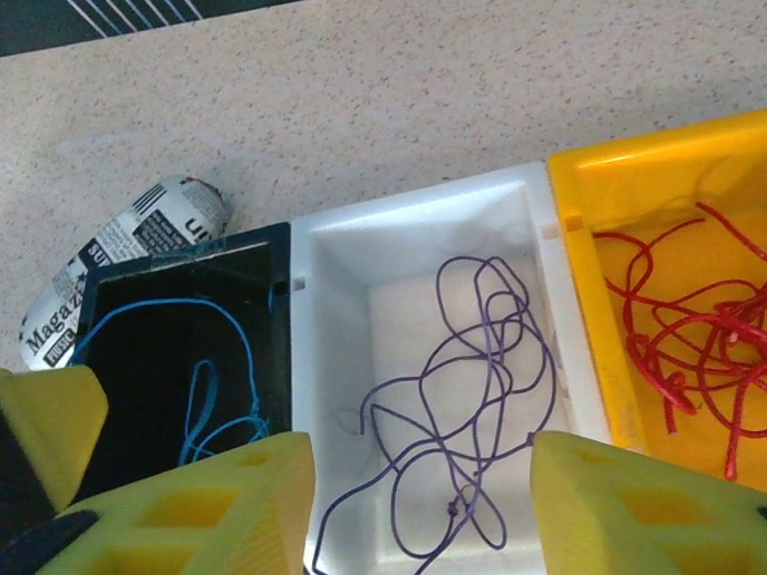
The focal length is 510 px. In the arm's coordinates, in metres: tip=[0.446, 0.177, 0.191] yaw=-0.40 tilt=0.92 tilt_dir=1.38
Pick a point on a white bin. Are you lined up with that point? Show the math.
White bin: pixel (412, 232)
Spot straight below the gripper: (513, 483)
Offset right in the image ≈ -0.031 m
Offset up in the image ≈ 0.107 m
Image right, in the arm's axes = (cos(yaw), sin(yaw)) = (cos(-0.40), sin(-0.40)) = (0.921, -0.389)
Image up, in the arm's axes = (-sin(yaw), cos(yaw)) = (0.389, 0.921)
Move = offset right × image right + offset up × image up = -0.031 × (0.921, -0.389) + 0.107 × (0.389, 0.921) = (0.013, 0.111) m
Target = tip + move = (0.446, 0.177) + (0.013, 0.111) = (0.459, 0.288) m
Length of the move = √(0.013² + 0.111²) = 0.112 m
Lined up (within 0.02 m)? 0.112 ≥ 0.02, so no
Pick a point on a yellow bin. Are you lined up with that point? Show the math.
Yellow bin: pixel (673, 166)
Spot straight below the gripper: (513, 483)
Offset right in the image ≈ 0.083 m
Offset up in the image ≈ 0.119 m
Image right, in the arm's axes = (cos(yaw), sin(yaw)) = (cos(-0.40), sin(-0.40)) = (0.921, -0.389)
Image up, in the arm's axes = (-sin(yaw), cos(yaw)) = (0.389, 0.921)
Move = offset right × image right + offset up × image up = 0.083 × (0.921, -0.389) + 0.119 × (0.389, 0.921) = (0.123, 0.077) m
Target = tip + move = (0.446, 0.177) + (0.123, 0.077) = (0.569, 0.254) m
Length of the move = √(0.123² + 0.077²) = 0.145 m
Lined up (within 0.02 m)? 0.145 ≥ 0.02, so no
